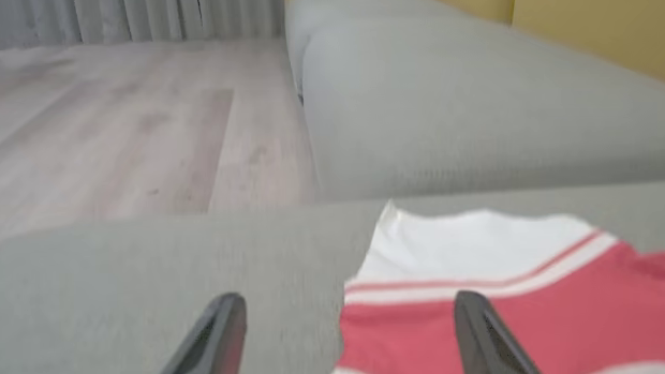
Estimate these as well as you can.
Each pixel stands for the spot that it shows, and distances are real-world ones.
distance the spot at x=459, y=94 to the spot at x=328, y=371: 57.3 cm
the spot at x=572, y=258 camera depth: 28.5 cm
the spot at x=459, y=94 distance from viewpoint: 73.5 cm
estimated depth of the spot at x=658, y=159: 60.1 cm
